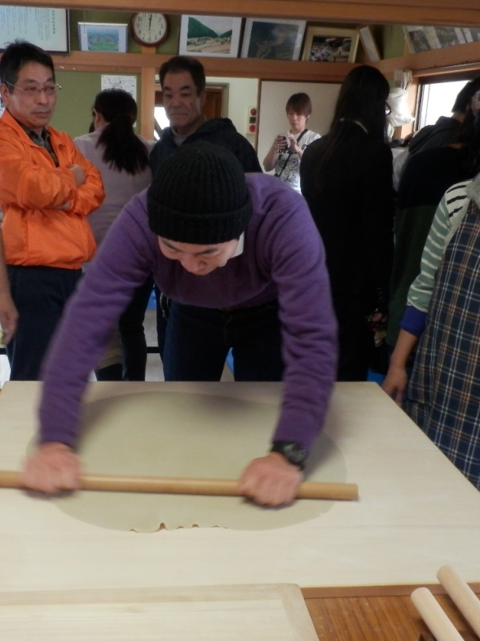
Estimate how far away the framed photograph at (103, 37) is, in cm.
470.7
